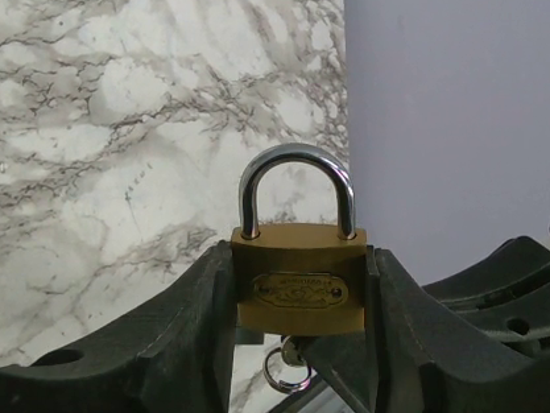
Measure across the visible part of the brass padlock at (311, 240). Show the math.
Actual size ≈ 3.6 cm
Endpoints: (231, 240), (366, 240)
Size in the image = 366 - 231 = 135 px
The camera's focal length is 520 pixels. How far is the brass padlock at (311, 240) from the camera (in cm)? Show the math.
Distance = focal length * actual size / size in the image = 520 * 3.6 / 135 = 13.9 cm
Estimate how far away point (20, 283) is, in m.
0.32
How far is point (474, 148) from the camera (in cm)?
69.4
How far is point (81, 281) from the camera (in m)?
0.36
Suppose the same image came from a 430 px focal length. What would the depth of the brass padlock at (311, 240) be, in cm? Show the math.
Distance = focal length * actual size / size in the image = 430 * 3.6 / 135 = 11.5 cm
